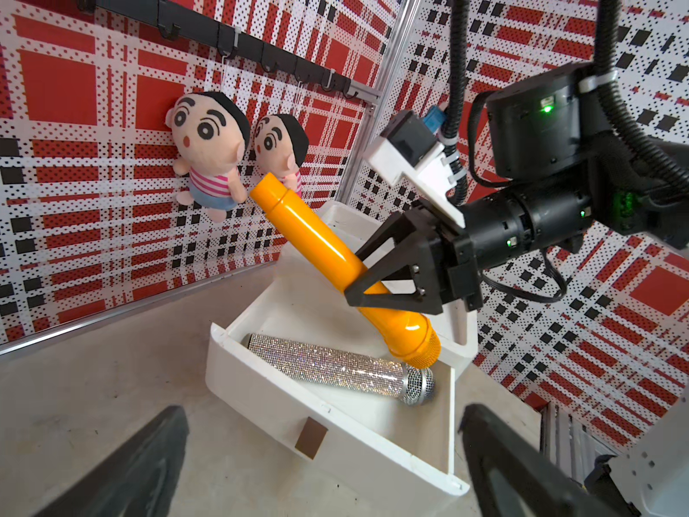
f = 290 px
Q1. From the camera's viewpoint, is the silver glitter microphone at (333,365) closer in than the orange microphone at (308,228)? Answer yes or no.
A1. no

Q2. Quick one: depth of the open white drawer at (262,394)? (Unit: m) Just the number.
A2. 0.274

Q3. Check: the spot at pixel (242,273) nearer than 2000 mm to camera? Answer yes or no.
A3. yes

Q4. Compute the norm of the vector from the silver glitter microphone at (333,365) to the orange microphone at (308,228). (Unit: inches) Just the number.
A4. 6.6

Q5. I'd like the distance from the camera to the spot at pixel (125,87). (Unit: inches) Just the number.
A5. 14.5

